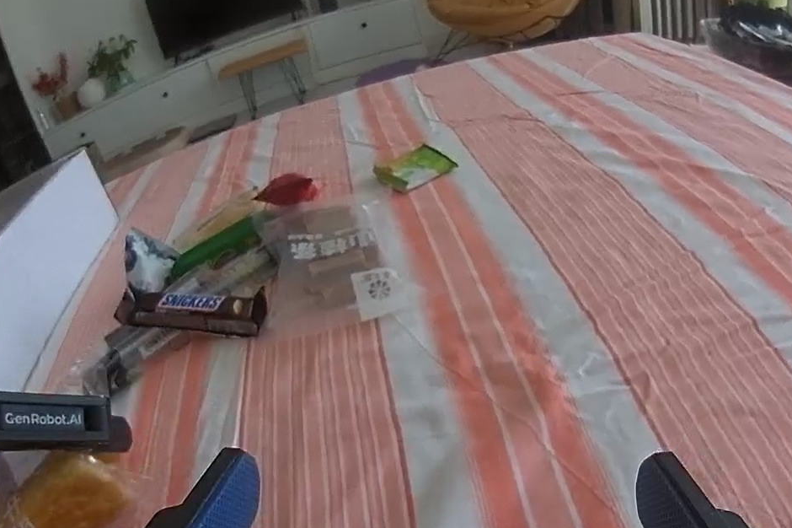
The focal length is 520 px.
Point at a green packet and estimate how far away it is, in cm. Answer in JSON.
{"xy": [418, 166], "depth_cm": 41.9}
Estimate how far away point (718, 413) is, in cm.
20.4
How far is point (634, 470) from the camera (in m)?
0.19
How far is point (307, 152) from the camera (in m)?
0.53
